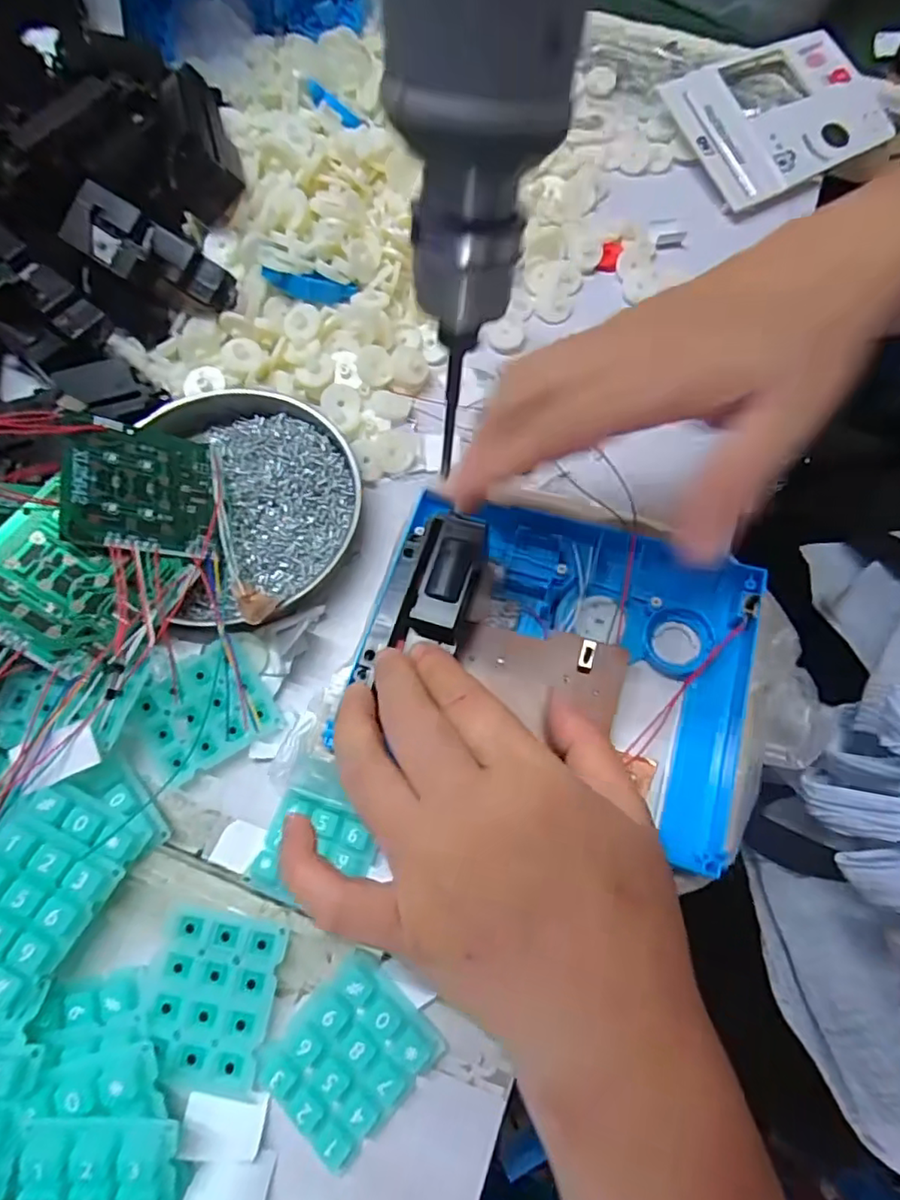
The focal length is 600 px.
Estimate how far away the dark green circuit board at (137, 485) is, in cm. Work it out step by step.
Endpoints: (59, 495), (215, 495)
Physical span ≈ 7.6 cm
Apparent span = 215 - 59 = 156 px
Distance = focal length * physical span / apparent span = 600 * 7.6 / 156 = 29.2 cm
